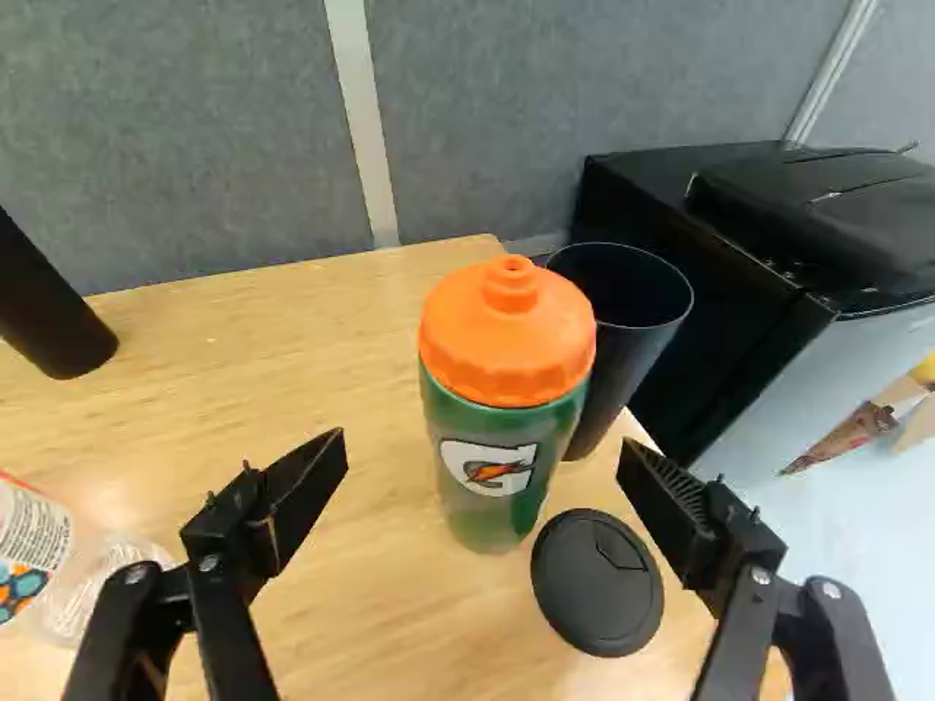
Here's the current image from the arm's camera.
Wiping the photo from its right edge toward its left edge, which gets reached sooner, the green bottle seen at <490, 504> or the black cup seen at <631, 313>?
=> the black cup
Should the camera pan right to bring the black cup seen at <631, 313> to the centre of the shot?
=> yes
